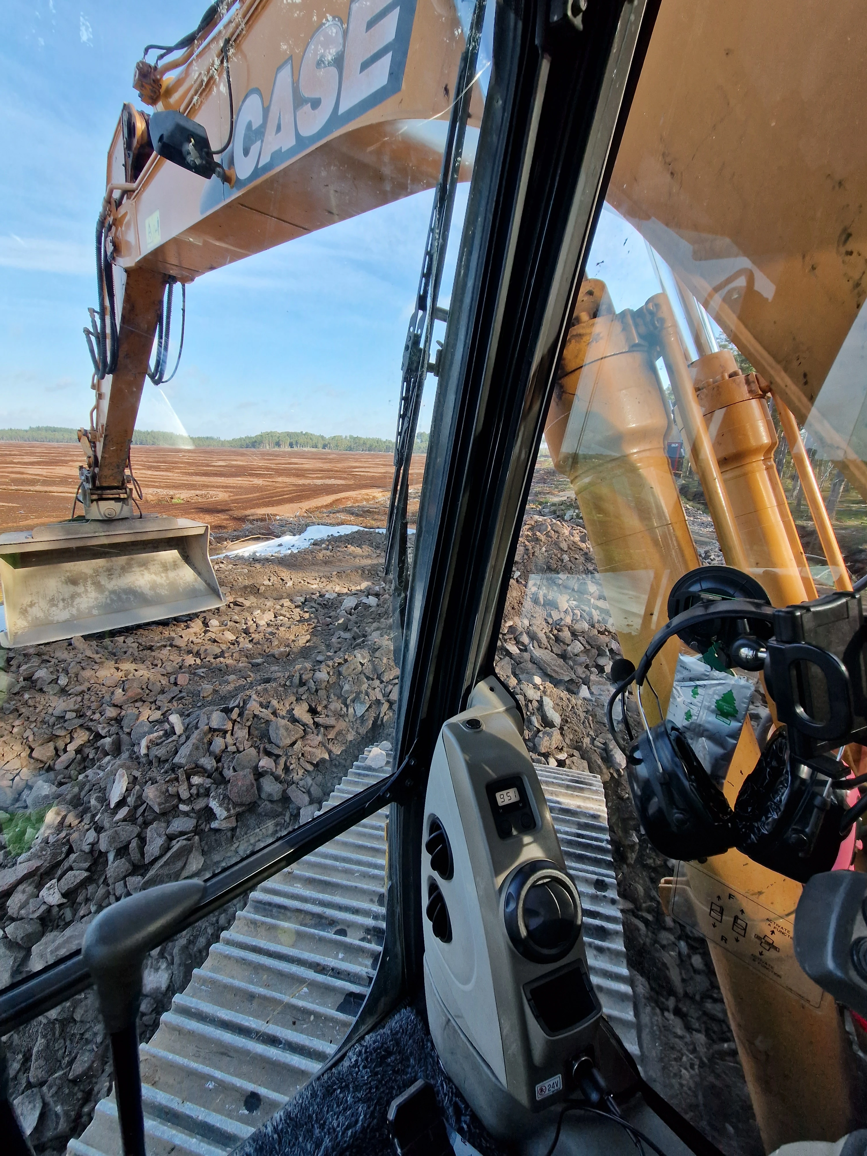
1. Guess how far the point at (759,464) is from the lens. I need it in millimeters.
620 millimeters
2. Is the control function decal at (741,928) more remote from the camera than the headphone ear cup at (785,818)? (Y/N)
Y
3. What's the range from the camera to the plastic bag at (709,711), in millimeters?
492 millimeters
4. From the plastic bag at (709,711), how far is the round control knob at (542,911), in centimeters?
20.6 centimeters
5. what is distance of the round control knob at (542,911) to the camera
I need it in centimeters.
46.2 centimeters
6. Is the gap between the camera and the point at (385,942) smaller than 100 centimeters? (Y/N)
Y
